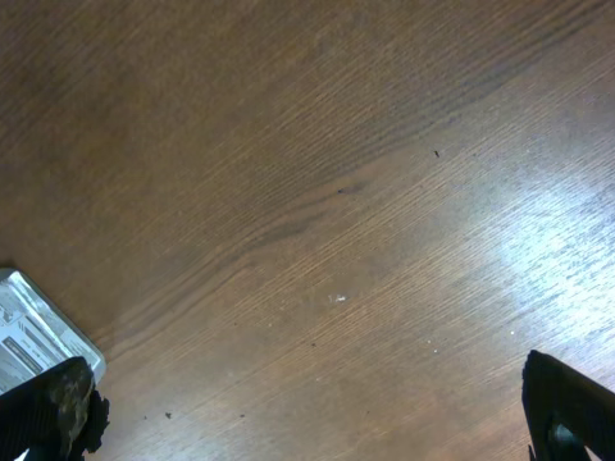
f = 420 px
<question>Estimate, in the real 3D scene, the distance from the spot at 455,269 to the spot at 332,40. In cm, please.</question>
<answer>Roughly 18.0 cm.</answer>
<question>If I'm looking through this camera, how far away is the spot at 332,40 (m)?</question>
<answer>Roughly 0.263 m.</answer>
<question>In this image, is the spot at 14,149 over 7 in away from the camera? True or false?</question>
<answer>True.</answer>
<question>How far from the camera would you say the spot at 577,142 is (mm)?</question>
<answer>Roughly 281 mm.</answer>
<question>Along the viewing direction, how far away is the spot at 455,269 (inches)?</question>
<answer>Roughly 12.1 in.</answer>
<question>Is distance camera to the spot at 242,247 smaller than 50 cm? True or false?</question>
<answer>True.</answer>
